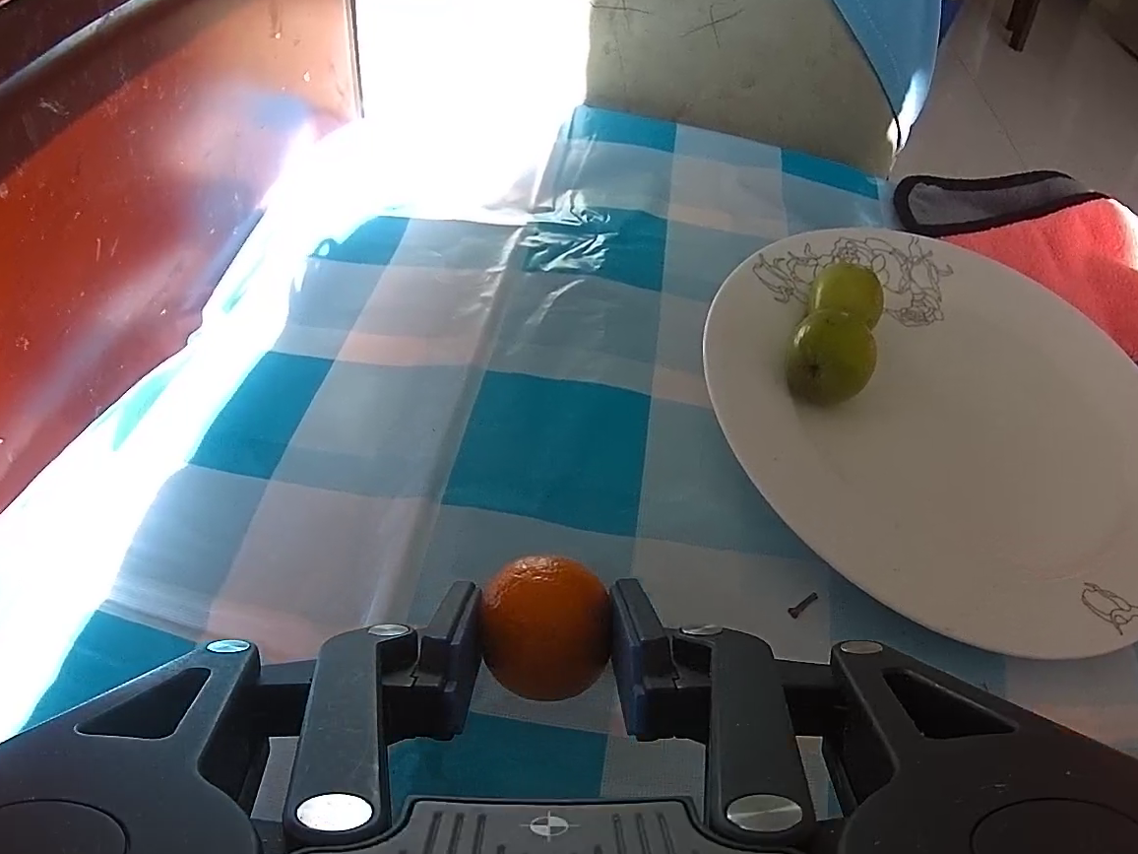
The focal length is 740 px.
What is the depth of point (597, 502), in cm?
21.1
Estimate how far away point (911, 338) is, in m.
0.26
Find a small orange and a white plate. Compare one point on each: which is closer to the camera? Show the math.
Small orange: at (547, 610), depth ≈ 13.3 cm
White plate: at (1006, 486), depth ≈ 21.5 cm
Depths: 13.3 < 21.5
Closer: small orange
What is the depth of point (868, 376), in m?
0.23
